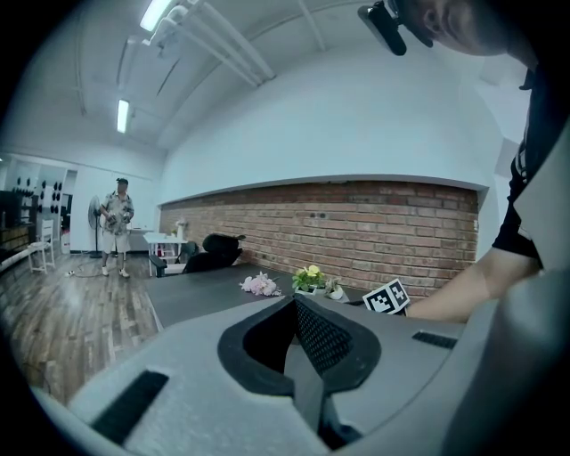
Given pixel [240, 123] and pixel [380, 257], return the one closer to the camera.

Pixel [380, 257].

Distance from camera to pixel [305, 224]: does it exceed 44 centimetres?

Yes.

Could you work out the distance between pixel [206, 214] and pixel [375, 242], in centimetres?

177.5 centimetres.

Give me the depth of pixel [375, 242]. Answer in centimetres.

70.7 centimetres.

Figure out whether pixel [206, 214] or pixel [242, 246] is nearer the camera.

Pixel [242, 246].

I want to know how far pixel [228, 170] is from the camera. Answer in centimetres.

116.5 centimetres.

